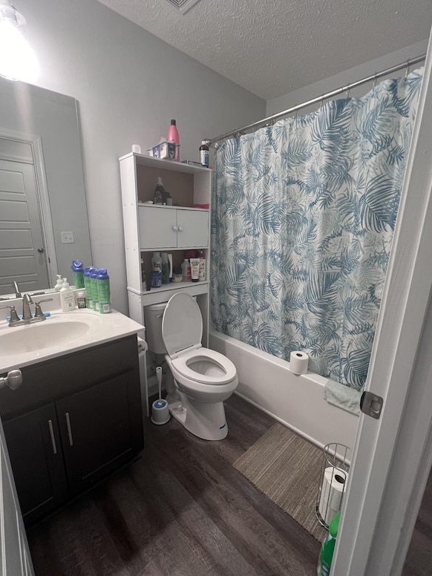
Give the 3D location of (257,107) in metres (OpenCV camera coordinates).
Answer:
(0.37, -1.63, 2.40)

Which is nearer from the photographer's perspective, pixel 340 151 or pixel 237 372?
pixel 340 151

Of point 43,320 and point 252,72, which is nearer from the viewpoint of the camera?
point 43,320

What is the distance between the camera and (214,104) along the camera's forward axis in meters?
2.08

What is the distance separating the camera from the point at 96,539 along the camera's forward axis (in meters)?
1.11

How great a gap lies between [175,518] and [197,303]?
129 centimetres

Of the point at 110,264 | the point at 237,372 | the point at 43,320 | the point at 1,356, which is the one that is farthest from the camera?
the point at 237,372

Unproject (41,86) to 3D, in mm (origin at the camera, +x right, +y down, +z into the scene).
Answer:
(-886, -1025, 1337)

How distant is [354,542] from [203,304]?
1621 mm

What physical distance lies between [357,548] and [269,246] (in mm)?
1488

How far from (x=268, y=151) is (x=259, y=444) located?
1871mm

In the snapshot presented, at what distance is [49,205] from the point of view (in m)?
1.42

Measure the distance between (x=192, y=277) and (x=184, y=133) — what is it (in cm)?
107

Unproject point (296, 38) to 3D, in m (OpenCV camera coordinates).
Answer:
(0.51, -1.56, 1.68)

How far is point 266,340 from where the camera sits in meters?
1.96

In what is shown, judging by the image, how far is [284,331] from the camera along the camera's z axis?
1.83 meters

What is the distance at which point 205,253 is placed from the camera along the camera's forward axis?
6.72 ft

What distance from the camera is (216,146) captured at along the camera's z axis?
2.10 meters

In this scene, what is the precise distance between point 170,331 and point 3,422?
986 millimetres

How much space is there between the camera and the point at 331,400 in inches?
60.1

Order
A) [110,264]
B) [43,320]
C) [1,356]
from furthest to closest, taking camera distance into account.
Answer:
[110,264] > [43,320] > [1,356]

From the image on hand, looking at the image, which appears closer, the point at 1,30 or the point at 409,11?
the point at 1,30

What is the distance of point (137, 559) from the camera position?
1.05m
